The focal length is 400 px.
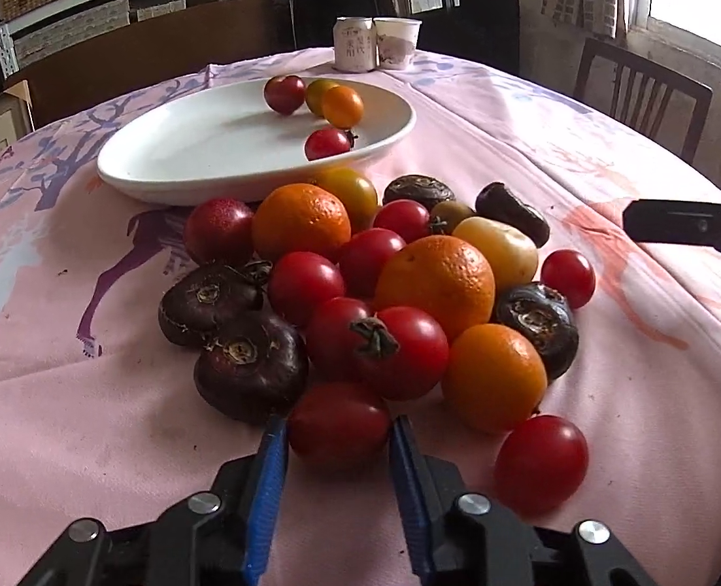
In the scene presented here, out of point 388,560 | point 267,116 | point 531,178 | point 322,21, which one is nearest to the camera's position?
point 388,560

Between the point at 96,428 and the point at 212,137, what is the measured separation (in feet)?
0.932

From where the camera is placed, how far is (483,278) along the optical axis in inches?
5.60

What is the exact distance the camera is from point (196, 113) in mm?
355

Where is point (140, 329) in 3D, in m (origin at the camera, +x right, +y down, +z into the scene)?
(-0.105, 0.016, 0.171)

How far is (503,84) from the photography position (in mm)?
482

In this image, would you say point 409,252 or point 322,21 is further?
point 322,21

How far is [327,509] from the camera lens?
11.2 cm

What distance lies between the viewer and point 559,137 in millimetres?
360

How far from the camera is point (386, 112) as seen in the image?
1.066 feet

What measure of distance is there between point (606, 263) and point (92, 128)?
0.617 metres

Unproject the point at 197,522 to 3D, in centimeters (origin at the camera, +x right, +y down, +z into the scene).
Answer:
(-3.1, 4.3, 6.3)

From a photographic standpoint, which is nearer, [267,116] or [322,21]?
[267,116]

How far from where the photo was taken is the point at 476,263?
143mm

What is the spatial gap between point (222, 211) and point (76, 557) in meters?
0.162

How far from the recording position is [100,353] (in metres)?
0.159

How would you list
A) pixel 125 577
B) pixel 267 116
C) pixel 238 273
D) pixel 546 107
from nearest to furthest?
pixel 125 577, pixel 238 273, pixel 267 116, pixel 546 107

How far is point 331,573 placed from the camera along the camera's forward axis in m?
0.095

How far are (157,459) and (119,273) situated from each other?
127 millimetres

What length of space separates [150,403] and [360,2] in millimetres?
2964

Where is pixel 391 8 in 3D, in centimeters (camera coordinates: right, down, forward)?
(24.2, -199.8, 229.4)

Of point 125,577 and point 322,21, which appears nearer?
point 125,577
